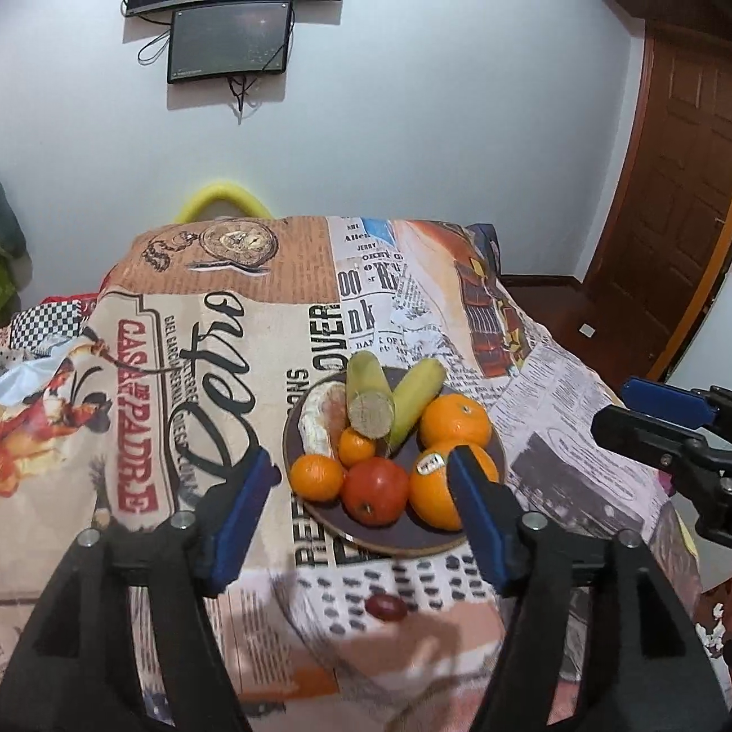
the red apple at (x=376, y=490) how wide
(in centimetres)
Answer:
4.5 cm
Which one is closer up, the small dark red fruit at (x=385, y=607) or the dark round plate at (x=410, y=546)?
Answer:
the small dark red fruit
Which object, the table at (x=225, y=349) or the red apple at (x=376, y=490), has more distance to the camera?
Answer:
the table
